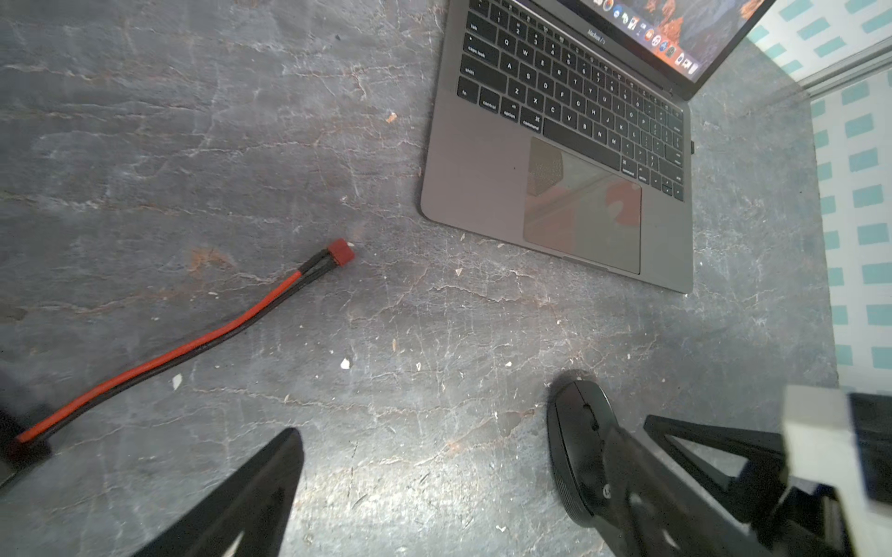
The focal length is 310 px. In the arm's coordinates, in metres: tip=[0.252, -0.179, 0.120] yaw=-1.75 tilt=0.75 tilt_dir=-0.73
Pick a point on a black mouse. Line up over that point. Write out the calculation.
Black mouse: at (580, 412)
Where the gripper would land: (374, 384)
Offset right in the image ≈ 0.152 m
Offset up in the image ≈ -0.029 m
Image right, in the arm's axes = (cos(yaw), sin(yaw)) = (cos(-1.75), sin(-1.75)) = (-0.178, -0.984)
Image up, in the arm's axes = (-sin(yaw), cos(yaw)) = (0.984, -0.178)
Move = offset right · image right + offset up · image up = 0.152 · (-0.178, -0.984) + (-0.029) · (0.984, -0.178) = (-0.056, -0.144) m
Goal = tip + move = (0.252, -0.179) + (-0.056, -0.144) = (0.196, -0.323) m
Length of the move = √((-0.056)² + (-0.144)²) = 0.155 m
Lined up before moving (within 0.02 m)? 0.155 ≥ 0.02, so no
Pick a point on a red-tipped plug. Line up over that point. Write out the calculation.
Red-tipped plug: at (342, 254)
Where the gripper would land: (374, 384)
Offset right in the image ≈ -0.022 m
Offset up in the image ≈ 0.073 m
Image right, in the arm's axes = (cos(yaw), sin(yaw)) = (cos(-1.75), sin(-1.75)) = (-0.178, -0.984)
Image up, in the arm's axes = (-sin(yaw), cos(yaw)) = (0.984, -0.178)
Move = offset right · image right + offset up · image up = -0.022 · (-0.178, -0.984) + 0.073 · (0.984, -0.178) = (0.076, 0.009) m
Goal = tip + move = (0.252, -0.179) + (0.076, 0.009) = (0.328, -0.170) m
Length of the move = √(0.076² + 0.009²) = 0.077 m
Lined up before moving (within 0.02 m)? 0.077 ≥ 0.02, so no
